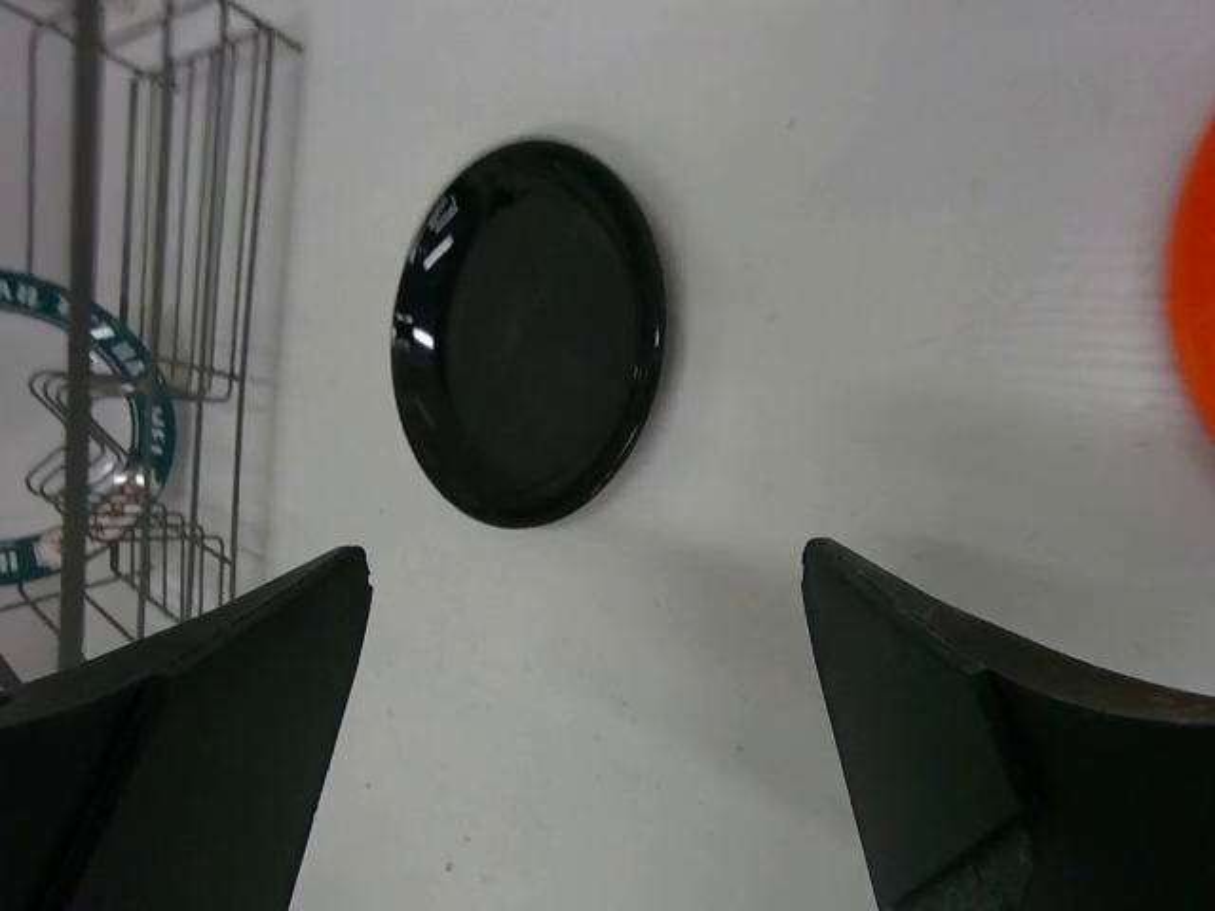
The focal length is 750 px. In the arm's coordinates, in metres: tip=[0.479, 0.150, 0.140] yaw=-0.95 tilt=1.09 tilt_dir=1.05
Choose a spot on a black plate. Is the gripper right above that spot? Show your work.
Black plate: at (528, 317)
Where the gripper would land: (817, 535)
Error right in the picture ≈ -0.115 m
Error up in the picture ≈ 0.086 m
Picture right, in the arm's axes = (cos(yaw), sin(yaw)) = (cos(-0.95), sin(-0.95)) = (0.582, -0.813)
Picture up, in the arm's axes = (-sin(yaw), cos(yaw)) = (0.813, 0.582)
Move = error right · picture right + error up · picture up = -0.115 · (0.582, -0.813) + 0.086 · (0.813, 0.582) = (0.003, 0.144) m
Goal = tip + move = (0.479, 0.150) + (0.003, 0.144) = (0.482, 0.294) m
Distance to move = √(0.003² + 0.144²) = 0.144 m
Lined up (within 0.02 m)? 0.144 ≥ 0.02, so no
